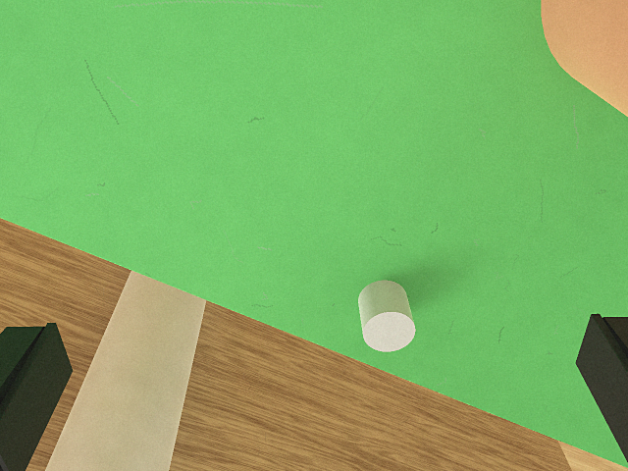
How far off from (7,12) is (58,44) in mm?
19

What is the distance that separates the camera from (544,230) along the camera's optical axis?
9.85 inches

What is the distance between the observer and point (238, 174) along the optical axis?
0.233 m

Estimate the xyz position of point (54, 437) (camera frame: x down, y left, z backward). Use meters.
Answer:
(0.176, 0.227, -0.497)

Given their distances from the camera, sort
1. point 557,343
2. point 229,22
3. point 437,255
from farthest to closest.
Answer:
point 557,343 → point 437,255 → point 229,22

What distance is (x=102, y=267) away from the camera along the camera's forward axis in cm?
69.2

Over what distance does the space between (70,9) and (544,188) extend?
0.641ft

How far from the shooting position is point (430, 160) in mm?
231

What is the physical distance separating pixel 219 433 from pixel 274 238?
0.403 metres

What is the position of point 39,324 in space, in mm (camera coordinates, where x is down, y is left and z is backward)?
(91, 280, -581)

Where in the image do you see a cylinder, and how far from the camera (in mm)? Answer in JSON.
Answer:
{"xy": [386, 316], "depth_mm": 245}

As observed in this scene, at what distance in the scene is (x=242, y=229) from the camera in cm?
24.6

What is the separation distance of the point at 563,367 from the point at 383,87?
0.180 metres

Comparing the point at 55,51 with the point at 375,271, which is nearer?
the point at 55,51

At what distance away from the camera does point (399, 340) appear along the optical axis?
252 mm

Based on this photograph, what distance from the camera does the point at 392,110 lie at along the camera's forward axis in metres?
0.220

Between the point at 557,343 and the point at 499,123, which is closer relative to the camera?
the point at 499,123

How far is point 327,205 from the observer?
0.241 meters
